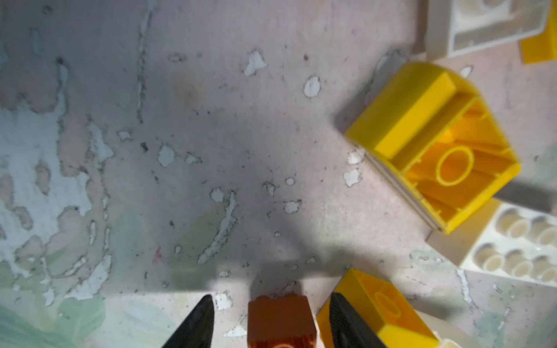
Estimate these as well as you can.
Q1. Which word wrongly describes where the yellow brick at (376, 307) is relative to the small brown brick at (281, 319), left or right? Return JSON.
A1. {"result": "left"}

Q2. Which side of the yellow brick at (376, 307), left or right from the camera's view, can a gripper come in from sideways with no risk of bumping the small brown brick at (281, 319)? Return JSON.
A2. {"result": "right"}

